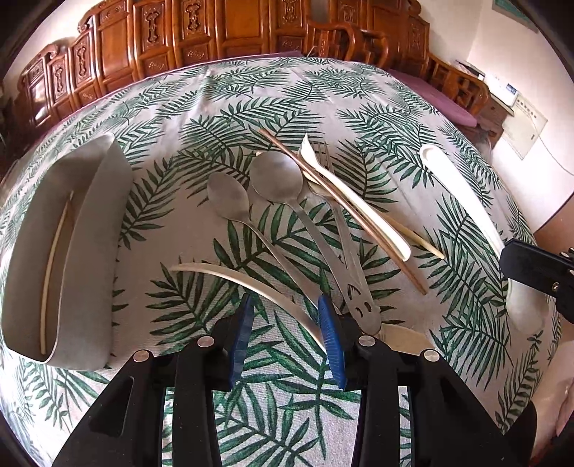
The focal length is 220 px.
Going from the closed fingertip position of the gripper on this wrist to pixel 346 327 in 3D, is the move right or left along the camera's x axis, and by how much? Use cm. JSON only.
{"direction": "right", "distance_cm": 2.6}

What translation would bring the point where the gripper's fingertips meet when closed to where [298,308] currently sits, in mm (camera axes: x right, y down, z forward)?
(8, 5, 3)

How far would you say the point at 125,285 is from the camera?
0.131 metres

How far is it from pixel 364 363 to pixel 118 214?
206 mm

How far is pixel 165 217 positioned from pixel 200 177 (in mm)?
50

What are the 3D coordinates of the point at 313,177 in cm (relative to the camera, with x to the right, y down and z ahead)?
(2.2, -5.6, 17.9)

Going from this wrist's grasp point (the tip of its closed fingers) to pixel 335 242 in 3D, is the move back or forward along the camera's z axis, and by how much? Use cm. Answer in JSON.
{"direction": "forward", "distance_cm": 2.9}

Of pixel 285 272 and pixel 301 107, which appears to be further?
pixel 301 107

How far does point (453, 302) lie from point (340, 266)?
105 millimetres

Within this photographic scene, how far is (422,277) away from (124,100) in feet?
1.979

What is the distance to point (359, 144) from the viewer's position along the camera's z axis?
22.5 centimetres

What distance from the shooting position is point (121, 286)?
13.0 centimetres

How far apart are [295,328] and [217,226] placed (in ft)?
0.302

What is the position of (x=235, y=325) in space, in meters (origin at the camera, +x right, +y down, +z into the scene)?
(-0.022, 0.035, 0.089)

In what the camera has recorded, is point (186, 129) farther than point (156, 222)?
Yes

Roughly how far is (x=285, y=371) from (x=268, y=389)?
0.049 ft

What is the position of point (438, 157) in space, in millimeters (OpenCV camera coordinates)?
(83, -47, 93)

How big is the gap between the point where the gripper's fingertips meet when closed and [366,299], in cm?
5.1

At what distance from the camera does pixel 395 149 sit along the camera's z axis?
0.229 meters

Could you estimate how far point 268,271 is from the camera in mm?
145

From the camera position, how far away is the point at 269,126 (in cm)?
23.1

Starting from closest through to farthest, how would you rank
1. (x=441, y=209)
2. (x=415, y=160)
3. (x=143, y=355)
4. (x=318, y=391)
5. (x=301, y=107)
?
(x=143, y=355) → (x=318, y=391) → (x=441, y=209) → (x=415, y=160) → (x=301, y=107)

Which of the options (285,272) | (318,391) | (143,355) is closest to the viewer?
(143,355)

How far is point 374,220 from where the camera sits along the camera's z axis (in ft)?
0.521

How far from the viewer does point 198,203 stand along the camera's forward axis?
0.170 metres

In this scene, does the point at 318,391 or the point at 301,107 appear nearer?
the point at 318,391

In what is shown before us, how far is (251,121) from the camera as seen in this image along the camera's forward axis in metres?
0.233
